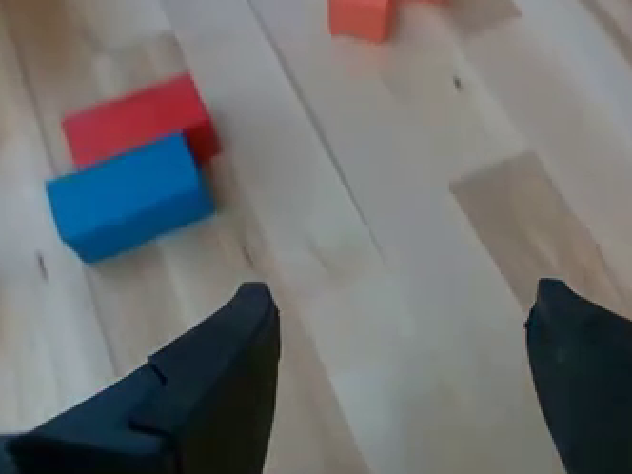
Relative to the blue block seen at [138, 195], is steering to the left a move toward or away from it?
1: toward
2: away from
1
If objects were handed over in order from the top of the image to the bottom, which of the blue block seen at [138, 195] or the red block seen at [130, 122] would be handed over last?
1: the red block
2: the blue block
2
